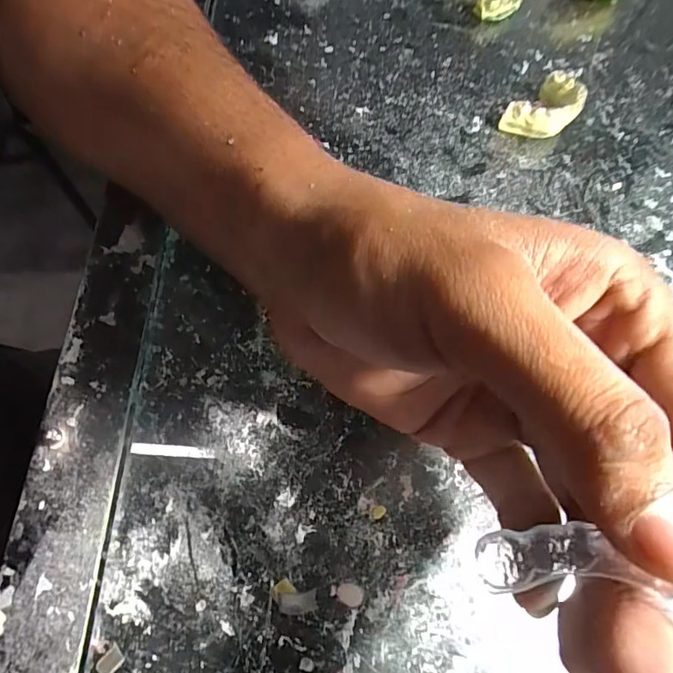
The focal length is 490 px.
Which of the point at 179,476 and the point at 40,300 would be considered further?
the point at 40,300

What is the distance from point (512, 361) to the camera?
102 mm

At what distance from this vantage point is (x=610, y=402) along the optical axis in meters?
0.098

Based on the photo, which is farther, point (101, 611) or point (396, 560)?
point (396, 560)

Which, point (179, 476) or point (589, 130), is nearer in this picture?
point (179, 476)

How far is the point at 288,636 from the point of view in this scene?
0.151 meters

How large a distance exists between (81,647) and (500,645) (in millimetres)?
136

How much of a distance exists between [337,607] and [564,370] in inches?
4.36

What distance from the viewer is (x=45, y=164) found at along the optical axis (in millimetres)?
850

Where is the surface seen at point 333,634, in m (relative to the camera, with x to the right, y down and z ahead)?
(-0.002, 0.098, 0.154)

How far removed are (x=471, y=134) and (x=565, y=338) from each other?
0.718 feet

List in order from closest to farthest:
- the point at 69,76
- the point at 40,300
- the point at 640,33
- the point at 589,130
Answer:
the point at 69,76 < the point at 589,130 < the point at 640,33 < the point at 40,300

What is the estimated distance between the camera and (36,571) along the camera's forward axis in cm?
14.7

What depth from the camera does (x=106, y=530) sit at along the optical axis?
0.157m

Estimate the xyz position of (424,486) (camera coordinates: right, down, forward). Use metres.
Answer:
(0.031, 0.057, 0.184)

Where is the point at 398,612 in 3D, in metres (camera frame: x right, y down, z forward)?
(0.020, 0.093, 0.161)

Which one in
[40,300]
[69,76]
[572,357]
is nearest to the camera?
[572,357]

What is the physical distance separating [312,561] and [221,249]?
114mm

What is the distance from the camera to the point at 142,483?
16.5 cm

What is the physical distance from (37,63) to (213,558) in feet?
0.705

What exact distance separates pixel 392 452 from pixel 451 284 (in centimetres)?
10.0

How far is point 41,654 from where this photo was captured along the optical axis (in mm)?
136

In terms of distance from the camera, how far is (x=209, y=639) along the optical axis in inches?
5.76
